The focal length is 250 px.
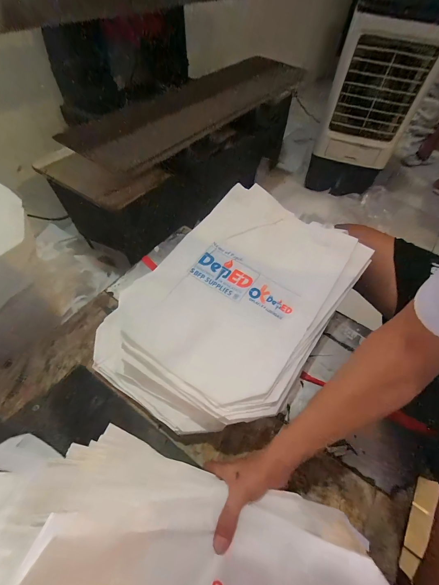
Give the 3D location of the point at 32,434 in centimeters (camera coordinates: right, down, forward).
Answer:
(-33.7, 26.0, 45.4)

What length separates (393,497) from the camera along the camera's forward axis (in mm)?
389

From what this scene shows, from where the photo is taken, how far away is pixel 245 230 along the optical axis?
57.2 centimetres

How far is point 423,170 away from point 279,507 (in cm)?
225.3

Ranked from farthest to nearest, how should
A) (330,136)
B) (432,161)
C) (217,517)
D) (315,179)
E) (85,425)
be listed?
(432,161) → (315,179) → (330,136) → (85,425) → (217,517)

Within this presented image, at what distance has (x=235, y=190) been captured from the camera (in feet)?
1.96

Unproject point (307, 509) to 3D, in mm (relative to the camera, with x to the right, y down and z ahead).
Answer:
(125, 304, 321)

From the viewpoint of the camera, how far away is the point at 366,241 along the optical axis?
55.9cm

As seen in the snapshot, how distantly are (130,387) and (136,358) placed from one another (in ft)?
0.26

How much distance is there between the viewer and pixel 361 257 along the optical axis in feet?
1.63

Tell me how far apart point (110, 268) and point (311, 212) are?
1.04 m

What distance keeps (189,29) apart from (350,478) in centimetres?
81.1

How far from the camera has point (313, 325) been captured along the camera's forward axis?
45.8 centimetres

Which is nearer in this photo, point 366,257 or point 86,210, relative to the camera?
point 366,257

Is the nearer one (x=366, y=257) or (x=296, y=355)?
(x=296, y=355)

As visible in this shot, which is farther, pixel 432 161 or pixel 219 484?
pixel 432 161

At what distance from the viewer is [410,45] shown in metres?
1.02

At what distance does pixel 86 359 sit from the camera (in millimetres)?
545

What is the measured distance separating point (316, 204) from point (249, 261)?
0.98m

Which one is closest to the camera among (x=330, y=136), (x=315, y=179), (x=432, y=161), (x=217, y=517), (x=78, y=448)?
(x=217, y=517)

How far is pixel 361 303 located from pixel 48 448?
28.53 inches

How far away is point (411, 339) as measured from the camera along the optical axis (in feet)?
0.99

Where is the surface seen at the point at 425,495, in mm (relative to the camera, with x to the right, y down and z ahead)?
(630, 622, 682)
